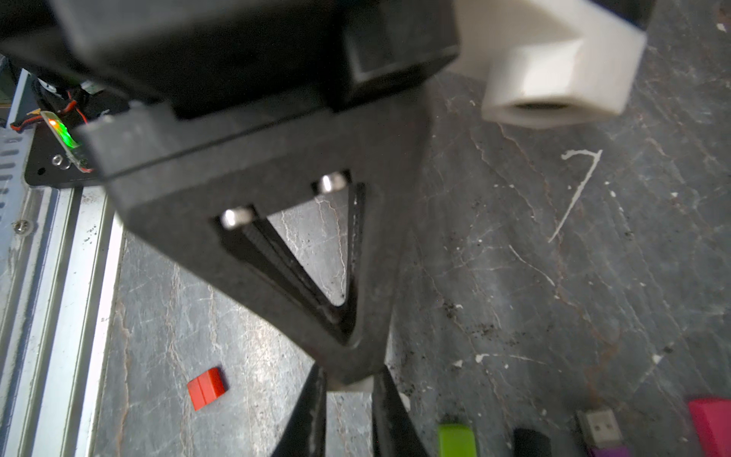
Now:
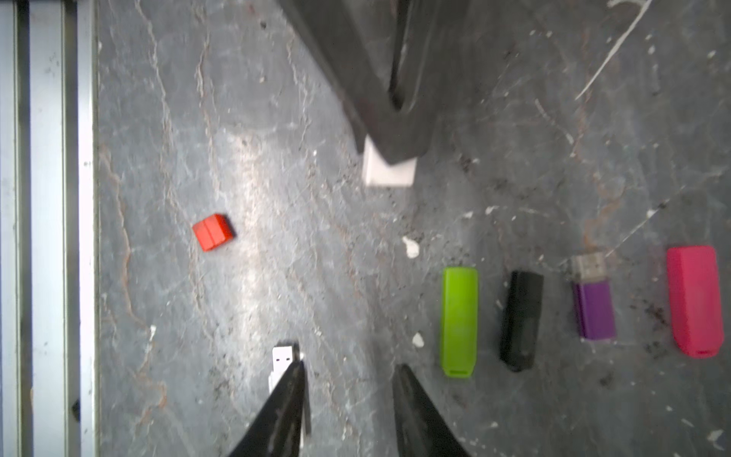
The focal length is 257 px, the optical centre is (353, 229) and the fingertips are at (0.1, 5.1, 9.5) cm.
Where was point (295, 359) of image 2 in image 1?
out of view
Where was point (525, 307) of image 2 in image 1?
out of view
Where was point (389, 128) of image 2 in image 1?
[339, 360]
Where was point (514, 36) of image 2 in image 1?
[479, 189]
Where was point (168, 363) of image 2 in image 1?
out of view
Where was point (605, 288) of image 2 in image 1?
[626, 453]
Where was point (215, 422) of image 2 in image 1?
out of view
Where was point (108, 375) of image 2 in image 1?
out of view
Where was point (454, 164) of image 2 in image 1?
[437, 310]
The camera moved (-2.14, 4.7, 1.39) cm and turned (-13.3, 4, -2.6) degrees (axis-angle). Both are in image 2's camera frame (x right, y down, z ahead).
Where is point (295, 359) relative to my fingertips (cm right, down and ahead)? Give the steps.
Match in image 1: out of view, so can't triangulate
Depth: about 15.7 cm
Right of the camera: about -3.5 cm
Down from the camera: about 7.5 cm
Offset = (right, down, depth) - fingertips = (-3.5, 7.5, 15.7) - (0.1, 5.1, 9.5) = (-3.6, 2.4, 6.2) cm
Between the fingers? no
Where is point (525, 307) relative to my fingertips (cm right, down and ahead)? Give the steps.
Match in image 1: out of view, so can't triangulate
Depth: about 14.6 cm
Right of the camera: about 9.8 cm
Down from the camera: about 4.1 cm
Offset = (right, down, depth) - fingertips = (9.8, 4.1, 14.6) - (0.1, 5.1, 9.5) = (9.7, -1.0, 5.1) cm
Between the fingers? no
